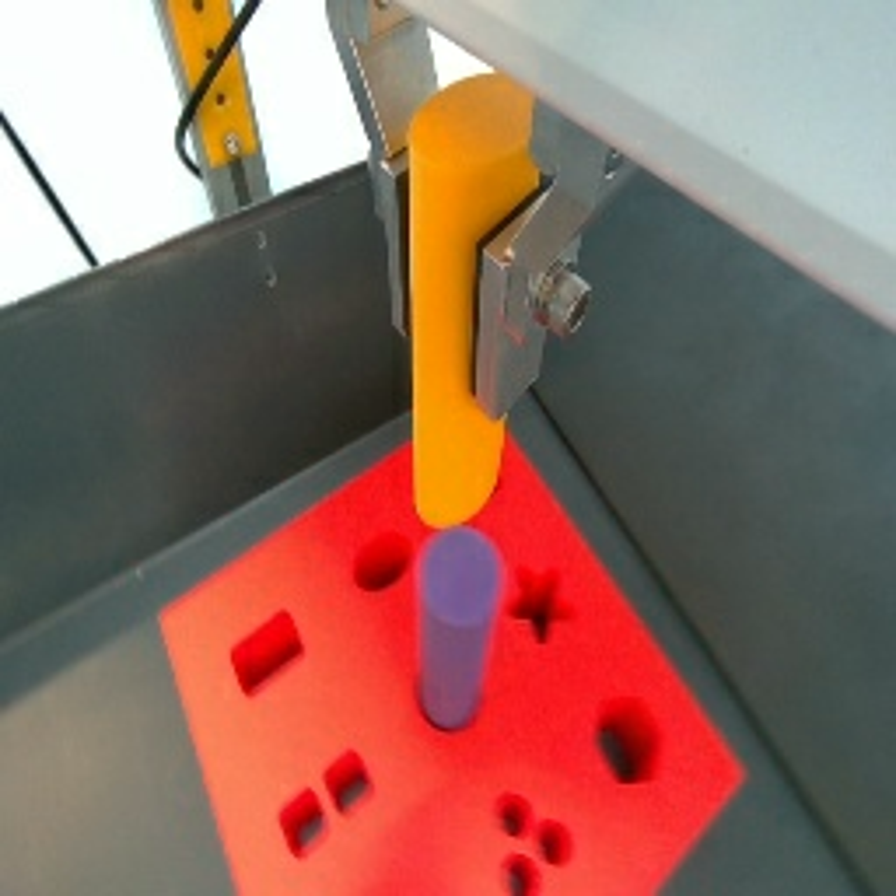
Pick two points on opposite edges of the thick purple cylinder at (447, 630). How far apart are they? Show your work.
True size ≈ 2.8 cm
Endpoints: (421, 630), (491, 630)
Apparent size = 491 - 421 = 70 px
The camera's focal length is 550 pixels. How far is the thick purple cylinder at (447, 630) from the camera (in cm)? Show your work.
Distance from the camera = focal length × true size / apparent size = 550 × 2.8 / 70 = 22.0 cm
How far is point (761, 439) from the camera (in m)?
0.341
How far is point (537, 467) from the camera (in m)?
0.423
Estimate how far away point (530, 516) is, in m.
0.344
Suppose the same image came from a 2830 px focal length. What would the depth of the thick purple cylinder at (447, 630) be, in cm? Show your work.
Distance from the camera = focal length × true size / apparent size = 2830 × 2.8 / 70 = 113.2 cm
